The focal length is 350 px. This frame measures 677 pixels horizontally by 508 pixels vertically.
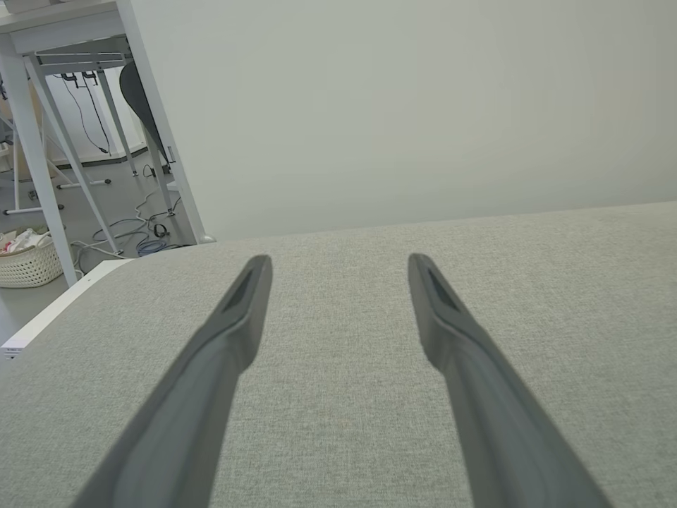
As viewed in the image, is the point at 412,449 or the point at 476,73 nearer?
the point at 412,449

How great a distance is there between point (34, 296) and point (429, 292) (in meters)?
1.67

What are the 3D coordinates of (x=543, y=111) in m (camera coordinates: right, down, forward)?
(0.360, -0.252, 0.600)

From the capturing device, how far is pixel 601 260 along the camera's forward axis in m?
0.36

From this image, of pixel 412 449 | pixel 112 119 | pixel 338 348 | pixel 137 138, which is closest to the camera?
pixel 412 449

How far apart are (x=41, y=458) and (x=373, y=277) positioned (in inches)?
12.37

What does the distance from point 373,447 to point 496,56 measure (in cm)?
61.5

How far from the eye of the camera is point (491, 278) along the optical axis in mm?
350

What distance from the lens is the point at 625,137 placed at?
609mm

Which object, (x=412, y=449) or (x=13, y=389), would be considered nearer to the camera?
(x=412, y=449)

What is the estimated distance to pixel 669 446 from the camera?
0.20 metres

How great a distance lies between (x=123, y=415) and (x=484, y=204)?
2.242 ft

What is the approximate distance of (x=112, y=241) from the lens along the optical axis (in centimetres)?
138.5

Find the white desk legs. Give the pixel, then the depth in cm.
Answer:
(39, 177), 94.6 cm

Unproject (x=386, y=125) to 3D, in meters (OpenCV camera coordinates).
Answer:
(0.091, -0.242, 0.642)

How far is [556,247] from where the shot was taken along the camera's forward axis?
38.9 cm

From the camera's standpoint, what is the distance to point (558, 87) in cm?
57.8

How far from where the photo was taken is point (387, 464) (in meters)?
0.22
